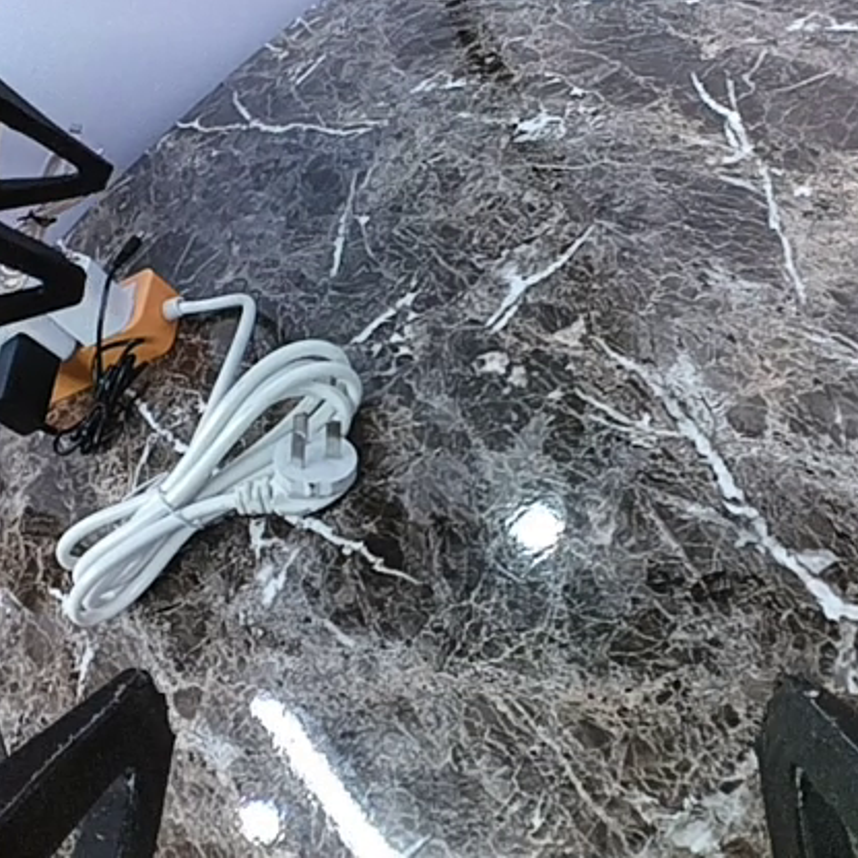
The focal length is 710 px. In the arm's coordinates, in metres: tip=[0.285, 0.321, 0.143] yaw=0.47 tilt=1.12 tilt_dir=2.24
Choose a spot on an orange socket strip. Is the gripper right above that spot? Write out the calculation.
Orange socket strip: pixel (157, 333)
Going straight down, the gripper lands at: (629, 765)
Error right in the picture ≈ -0.251 m
Error up in the picture ≈ 0.239 m
Picture right, in the arm's axes = (cos(yaw), sin(yaw)) = (cos(0.47), sin(0.47)) = (0.892, 0.453)
Picture up, in the arm's axes = (-sin(yaw), cos(yaw)) = (-0.453, 0.892)
Move = error right × picture right + error up × picture up = -0.251 × (0.892, 0.453) + 0.239 × (-0.453, 0.892) = (-0.332, 0.099) m
Goal = tip + move = (0.285, 0.321) + (-0.332, 0.099) = (-0.047, 0.420) m
Length of the move = √((-0.332)² + 0.099²) = 0.346 m
Lined up (within 0.02 m)? 0.346 ≥ 0.02, so no
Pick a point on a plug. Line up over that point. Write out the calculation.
Plug: pixel (312, 465)
Going straight down, the gripper lands at: (629, 765)
Error right in the picture ≈ -0.113 m
Error up in the picture ≈ 0.120 m
Picture right, in the arm's axes = (cos(yaw), sin(yaw)) = (cos(0.47), sin(0.47)) = (0.892, 0.453)
Picture up, in the arm's axes = (-sin(yaw), cos(yaw)) = (-0.453, 0.892)
Move = error right × picture right + error up × picture up = -0.113 × (0.892, 0.453) + 0.120 × (-0.453, 0.892) = (-0.155, 0.056) m
Goal = tip + move = (0.285, 0.321) + (-0.155, 0.056) = (0.130, 0.377) m
Length of the move = √((-0.155)² + 0.056²) = 0.165 m
Lined up to begin with (within 0.02 m)? 0.165 ≥ 0.02, so no
